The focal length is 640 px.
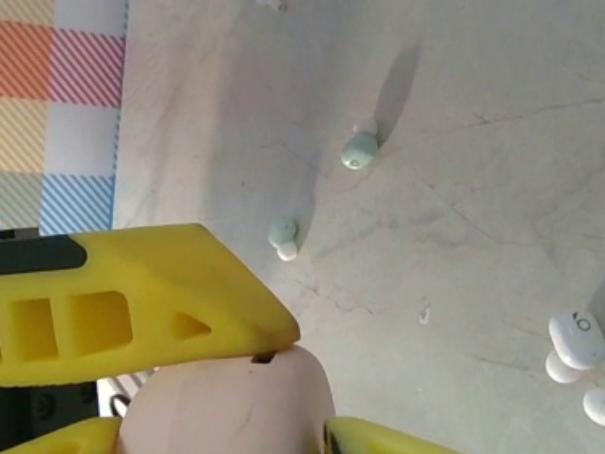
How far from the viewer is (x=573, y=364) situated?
231 millimetres

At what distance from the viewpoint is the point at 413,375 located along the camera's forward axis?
0.312 meters

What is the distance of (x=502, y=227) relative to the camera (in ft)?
0.890

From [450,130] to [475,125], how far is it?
0.53 inches

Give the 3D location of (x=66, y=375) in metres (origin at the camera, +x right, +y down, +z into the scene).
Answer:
(-0.039, 0.025, 0.103)

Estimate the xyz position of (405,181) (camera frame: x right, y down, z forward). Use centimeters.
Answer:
(4.9, -2.2, 31.8)

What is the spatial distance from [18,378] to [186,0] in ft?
1.677

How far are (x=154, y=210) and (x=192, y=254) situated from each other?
1.723 ft

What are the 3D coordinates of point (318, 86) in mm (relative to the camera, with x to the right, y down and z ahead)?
(9, -84, 382)

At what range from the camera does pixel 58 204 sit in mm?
754

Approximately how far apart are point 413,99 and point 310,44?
102mm

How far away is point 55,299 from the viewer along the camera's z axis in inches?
4.02

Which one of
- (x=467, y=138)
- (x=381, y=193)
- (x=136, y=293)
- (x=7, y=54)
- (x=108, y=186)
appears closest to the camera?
(x=136, y=293)

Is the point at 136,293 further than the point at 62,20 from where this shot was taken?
No

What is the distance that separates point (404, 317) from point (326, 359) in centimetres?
7.1

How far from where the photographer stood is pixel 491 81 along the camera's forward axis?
27.5 centimetres

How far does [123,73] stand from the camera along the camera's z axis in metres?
0.768

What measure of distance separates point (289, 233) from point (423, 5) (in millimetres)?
154

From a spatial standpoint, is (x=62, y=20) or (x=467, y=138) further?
(x=62, y=20)

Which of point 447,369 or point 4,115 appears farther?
point 4,115

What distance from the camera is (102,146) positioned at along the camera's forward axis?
2.528ft

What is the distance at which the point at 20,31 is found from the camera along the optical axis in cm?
69.3

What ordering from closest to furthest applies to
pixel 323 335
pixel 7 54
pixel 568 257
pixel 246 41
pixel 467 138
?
pixel 568 257 < pixel 467 138 < pixel 323 335 < pixel 246 41 < pixel 7 54
